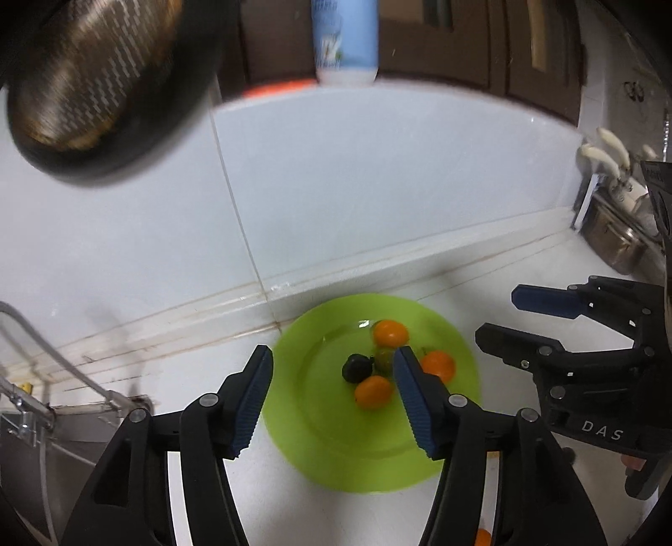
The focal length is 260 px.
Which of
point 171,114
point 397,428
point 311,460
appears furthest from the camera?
point 397,428

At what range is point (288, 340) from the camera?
0.270 metres

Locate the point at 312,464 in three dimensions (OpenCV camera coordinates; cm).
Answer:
(-1.8, 15.2, 18.1)

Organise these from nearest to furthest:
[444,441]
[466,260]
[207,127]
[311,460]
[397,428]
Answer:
[444,441] → [207,127] → [311,460] → [397,428] → [466,260]

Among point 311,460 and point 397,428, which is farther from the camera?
point 397,428

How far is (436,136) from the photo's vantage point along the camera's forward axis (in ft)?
0.720

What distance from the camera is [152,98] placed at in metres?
0.100

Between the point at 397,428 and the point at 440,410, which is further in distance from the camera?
the point at 397,428

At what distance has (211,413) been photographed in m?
0.069

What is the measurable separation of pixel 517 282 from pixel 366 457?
1.091 ft

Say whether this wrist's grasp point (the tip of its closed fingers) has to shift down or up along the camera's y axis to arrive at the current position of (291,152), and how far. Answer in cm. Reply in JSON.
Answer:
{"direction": "up", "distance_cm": 14.7}

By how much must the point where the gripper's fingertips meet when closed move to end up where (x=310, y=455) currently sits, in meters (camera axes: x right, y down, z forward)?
(-0.019, 0.112, 0.057)

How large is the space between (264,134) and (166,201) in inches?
4.03

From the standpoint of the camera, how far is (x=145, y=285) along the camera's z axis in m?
0.226

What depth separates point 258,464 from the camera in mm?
193

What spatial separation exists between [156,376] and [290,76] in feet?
1.254

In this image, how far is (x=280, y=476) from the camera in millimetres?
185

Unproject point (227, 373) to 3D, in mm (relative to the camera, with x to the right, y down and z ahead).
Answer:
(-121, 100, 267)

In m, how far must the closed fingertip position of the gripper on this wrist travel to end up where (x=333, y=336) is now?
0.156

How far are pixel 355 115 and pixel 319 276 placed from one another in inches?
7.08

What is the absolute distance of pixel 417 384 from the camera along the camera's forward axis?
0.088 meters

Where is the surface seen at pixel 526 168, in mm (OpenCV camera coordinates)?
(299, -181, 284)

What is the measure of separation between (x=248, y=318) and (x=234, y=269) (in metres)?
0.067

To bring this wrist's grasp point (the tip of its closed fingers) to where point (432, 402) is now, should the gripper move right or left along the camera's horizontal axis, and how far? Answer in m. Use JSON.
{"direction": "right", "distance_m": 0.034}

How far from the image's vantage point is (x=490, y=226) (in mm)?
340

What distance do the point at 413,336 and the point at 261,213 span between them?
0.204m

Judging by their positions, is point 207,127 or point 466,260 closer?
point 207,127
